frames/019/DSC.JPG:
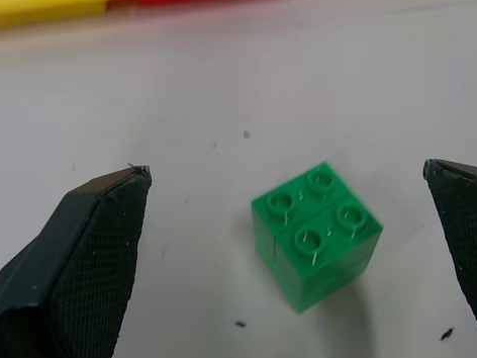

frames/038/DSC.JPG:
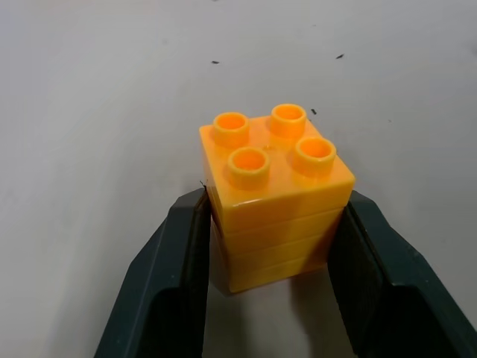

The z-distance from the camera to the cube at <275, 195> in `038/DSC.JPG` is 2.7 inches.
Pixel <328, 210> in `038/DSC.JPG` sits 2.9 inches from the camera.
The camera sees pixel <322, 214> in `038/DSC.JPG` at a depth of 3.0 inches.
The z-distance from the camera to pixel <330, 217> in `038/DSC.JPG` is 3.0 inches.
